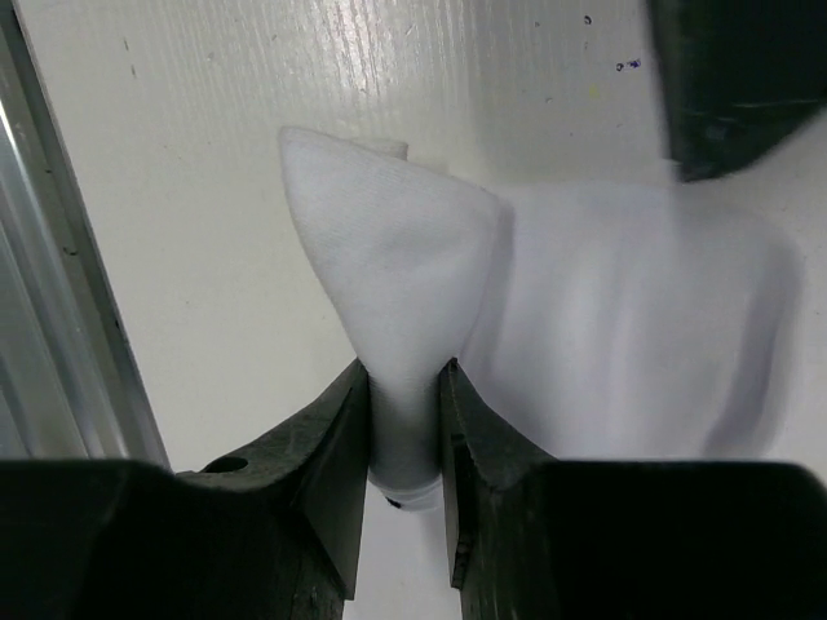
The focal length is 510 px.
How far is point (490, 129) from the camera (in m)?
0.146
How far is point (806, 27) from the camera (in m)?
0.125
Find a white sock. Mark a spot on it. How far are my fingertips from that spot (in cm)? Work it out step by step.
Where the fingertips would meet: pixel (405, 370), depth ≈ 14.9 cm
White sock: pixel (620, 323), depth ≈ 15.4 cm
Forward = object depth - fingertip depth = 15.4 - 14.9 = 0.5 cm
Right of the fingertips ≈ 6.5 cm
Down from the fingertips ≈ -1.4 cm
Straight-line distance = √(forward² + right² + down²) = √(0.5² + 6.5² + (-1.4)²) = 6.7 cm
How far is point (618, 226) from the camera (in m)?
0.147
